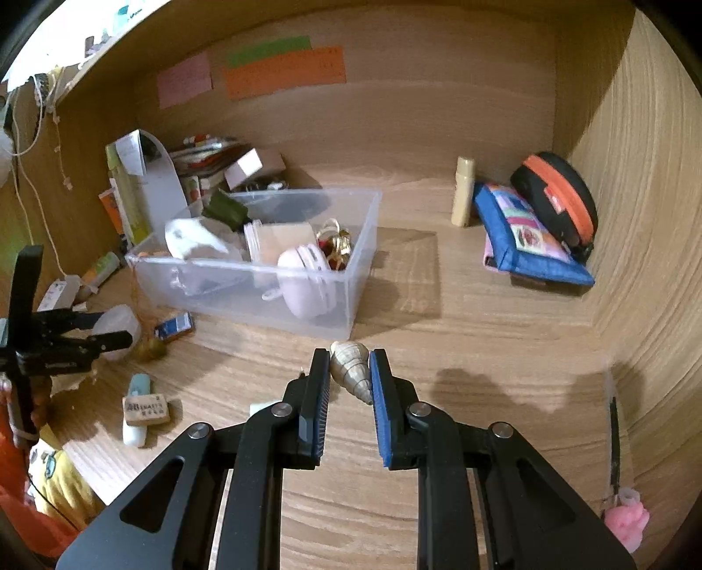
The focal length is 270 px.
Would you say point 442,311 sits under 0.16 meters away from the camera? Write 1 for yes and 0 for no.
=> 0
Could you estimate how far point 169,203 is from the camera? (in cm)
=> About 35.5 centimeters
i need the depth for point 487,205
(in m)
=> About 0.291 meters
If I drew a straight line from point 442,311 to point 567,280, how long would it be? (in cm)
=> About 14.1 centimeters
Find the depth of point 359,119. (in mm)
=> About 341 millimeters
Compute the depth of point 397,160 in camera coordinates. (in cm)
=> About 37.1 centimeters
